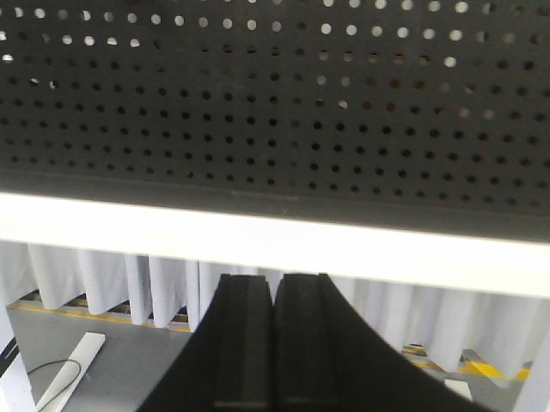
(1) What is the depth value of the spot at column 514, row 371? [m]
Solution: about 1.243m
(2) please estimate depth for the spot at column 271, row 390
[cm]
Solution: about 7.0cm
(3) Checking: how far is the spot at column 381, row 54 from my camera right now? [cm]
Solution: about 27.7cm
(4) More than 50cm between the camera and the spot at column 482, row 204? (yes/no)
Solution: no
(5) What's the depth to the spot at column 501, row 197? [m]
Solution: about 0.310m
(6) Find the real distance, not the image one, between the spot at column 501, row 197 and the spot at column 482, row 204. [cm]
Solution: about 1.3cm
